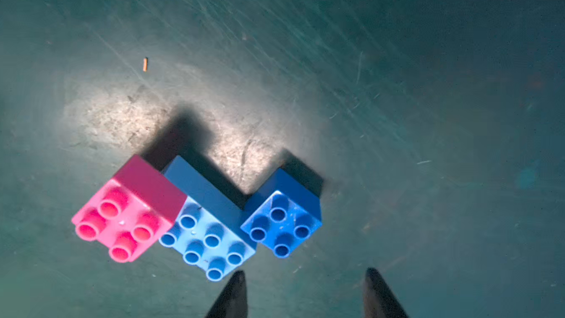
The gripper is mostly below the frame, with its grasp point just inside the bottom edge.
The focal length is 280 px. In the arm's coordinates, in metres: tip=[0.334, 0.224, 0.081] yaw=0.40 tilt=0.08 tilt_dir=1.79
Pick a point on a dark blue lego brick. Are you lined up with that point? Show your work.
Dark blue lego brick: at (283, 209)
Going straight down, the gripper lands at: (305, 199)
Error right in the picture ≈ -0.012 m
Error up in the picture ≈ -0.002 m
Picture right, in the arm's axes = (cos(yaw), sin(yaw)) = (cos(0.40), sin(0.40)) = (0.921, 0.389)
Picture up, in the arm's axes = (-sin(yaw), cos(yaw)) = (-0.389, 0.921)
Move = error right · picture right + error up · picture up = -0.012 · (0.921, 0.389) + (-0.002) · (-0.389, 0.921) = (-0.010, -0.007) m
New position = tip + move = (0.334, 0.224) + (-0.010, -0.007) = (0.324, 0.217) m
Length of the move = √((-0.010)² + (-0.007)²) = 0.012 m
Lined up (within 0.02 m)? 0.012 < 0.02, so yes
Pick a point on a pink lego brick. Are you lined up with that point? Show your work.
Pink lego brick: at (132, 211)
Going straight down, the gripper lands at: (305, 199)
Error right in the picture ≈ -0.074 m
Error up in the picture ≈ 0.012 m, after correcting for the viewing angle (in raw pixels, the point is below the landing spot)
Picture right, in the arm's axes = (cos(yaw), sin(yaw)) = (cos(0.40), sin(0.40)) = (0.921, 0.389)
Picture up, in the arm's axes = (-sin(yaw), cos(yaw)) = (-0.389, 0.921)
Move = error right · picture right + error up · picture up = -0.074 · (0.921, 0.389) + 0.012 · (-0.389, 0.921) = (-0.073, -0.018) m
New position = tip + move = (0.334, 0.224) + (-0.073, -0.018) = (0.261, 0.206) m
Length of the move = √((-0.073)² + (-0.018)²) = 0.075 m
Lined up (within 0.02 m)? 0.075 ≥ 0.02, so no
